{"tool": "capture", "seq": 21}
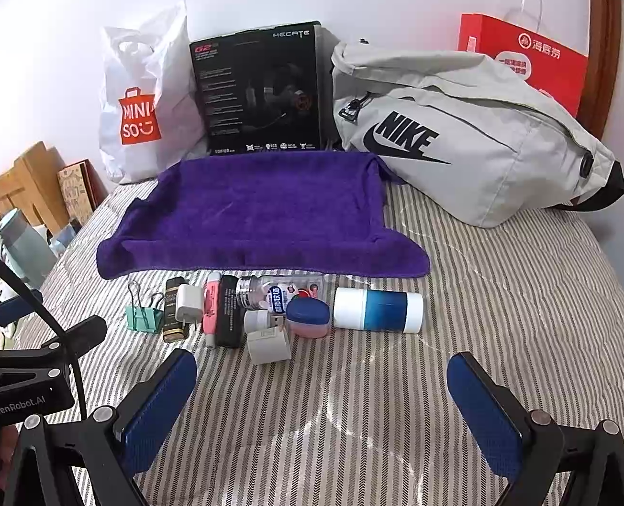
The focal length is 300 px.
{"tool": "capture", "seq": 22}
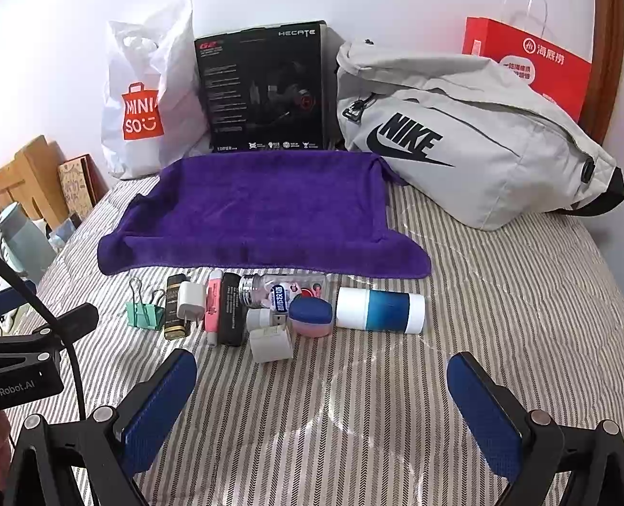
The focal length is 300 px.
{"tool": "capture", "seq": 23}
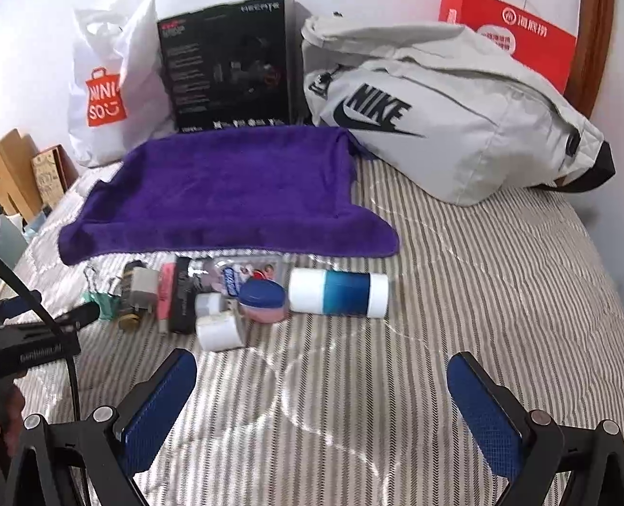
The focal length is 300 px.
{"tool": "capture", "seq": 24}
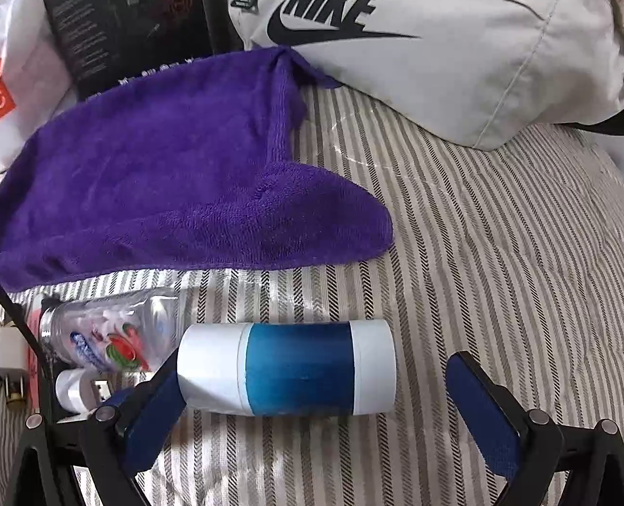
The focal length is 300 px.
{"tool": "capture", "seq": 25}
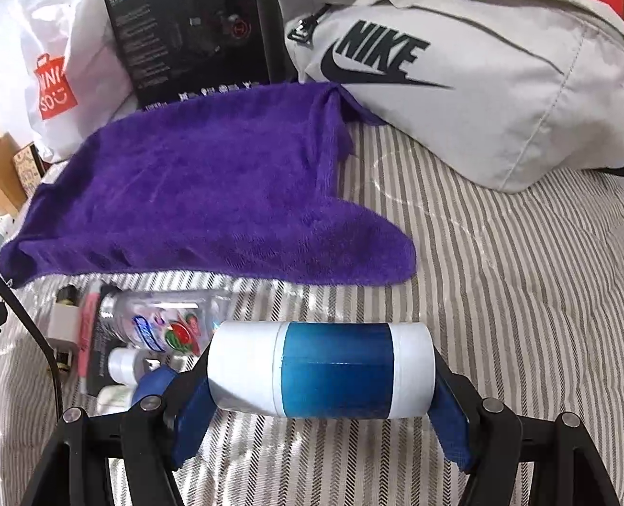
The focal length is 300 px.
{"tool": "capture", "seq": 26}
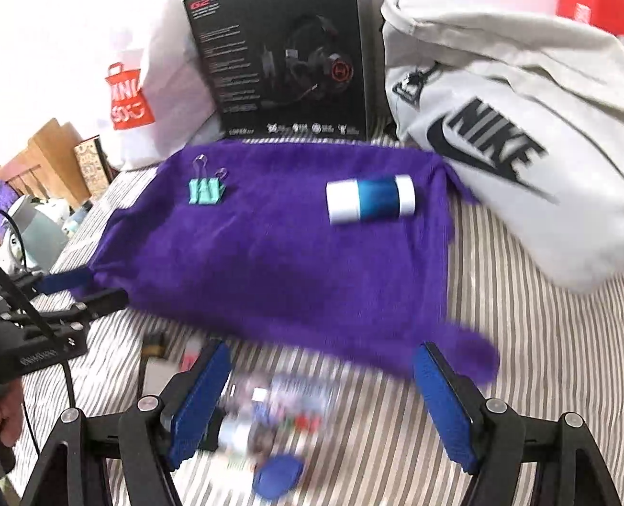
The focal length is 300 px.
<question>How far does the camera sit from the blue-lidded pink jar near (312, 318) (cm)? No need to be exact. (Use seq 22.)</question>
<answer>Around 24 cm.</answer>
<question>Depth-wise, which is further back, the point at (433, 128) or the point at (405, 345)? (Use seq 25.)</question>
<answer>It would be the point at (433, 128).</answer>
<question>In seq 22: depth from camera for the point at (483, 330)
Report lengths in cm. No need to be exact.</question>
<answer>24 cm from the camera.</answer>
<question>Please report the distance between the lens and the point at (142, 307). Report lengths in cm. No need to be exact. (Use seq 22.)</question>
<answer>Depth: 27 cm.</answer>
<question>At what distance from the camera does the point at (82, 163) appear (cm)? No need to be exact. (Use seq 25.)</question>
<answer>The point at (82, 163) sits about 28 cm away.</answer>
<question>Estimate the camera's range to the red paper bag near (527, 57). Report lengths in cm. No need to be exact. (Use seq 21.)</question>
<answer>That's 29 cm.</answer>
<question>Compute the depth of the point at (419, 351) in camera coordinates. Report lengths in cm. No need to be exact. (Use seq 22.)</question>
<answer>That's 24 cm.</answer>
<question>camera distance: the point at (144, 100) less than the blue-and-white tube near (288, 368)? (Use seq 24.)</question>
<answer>No</answer>
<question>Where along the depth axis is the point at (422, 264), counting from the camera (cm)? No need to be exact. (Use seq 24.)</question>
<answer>That's 14 cm.</answer>
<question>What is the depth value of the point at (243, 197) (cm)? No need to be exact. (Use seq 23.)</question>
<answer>About 34 cm from the camera.</answer>
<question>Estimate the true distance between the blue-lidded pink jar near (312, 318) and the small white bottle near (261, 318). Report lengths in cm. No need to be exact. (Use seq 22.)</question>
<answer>Approximately 4 cm.</answer>
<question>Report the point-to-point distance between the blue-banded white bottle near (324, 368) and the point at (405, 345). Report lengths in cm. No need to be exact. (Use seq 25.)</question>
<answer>That's roughly 3 cm.</answer>
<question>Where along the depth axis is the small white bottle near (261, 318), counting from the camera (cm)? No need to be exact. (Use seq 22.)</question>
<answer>Close to 25 cm.</answer>
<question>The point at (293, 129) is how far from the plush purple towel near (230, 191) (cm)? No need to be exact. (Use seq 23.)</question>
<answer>Close to 13 cm.</answer>
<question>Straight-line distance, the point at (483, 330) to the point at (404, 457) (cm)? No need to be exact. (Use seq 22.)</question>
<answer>Around 14 cm, point to point.</answer>
